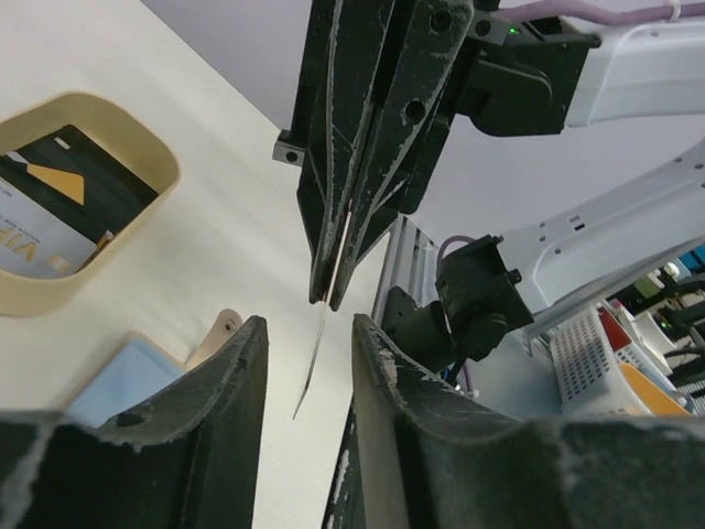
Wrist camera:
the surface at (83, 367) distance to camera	26.6 centimetres.
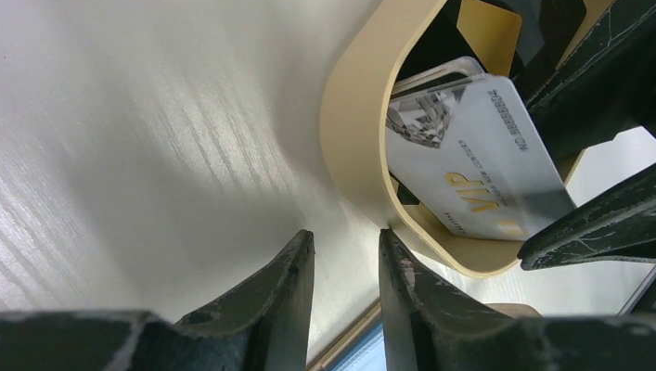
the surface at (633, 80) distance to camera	12.7 centimetres.
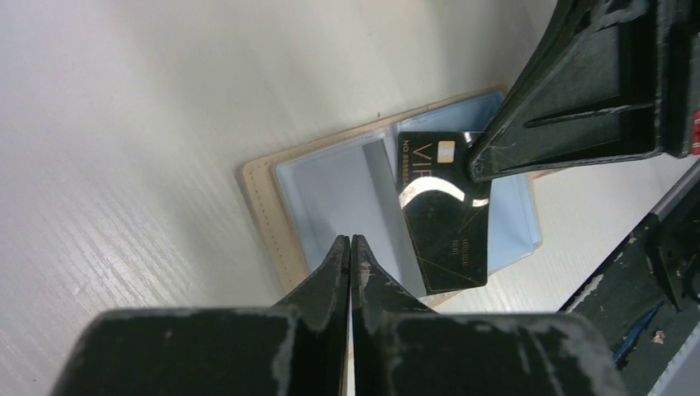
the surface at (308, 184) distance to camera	16.0 centimetres.
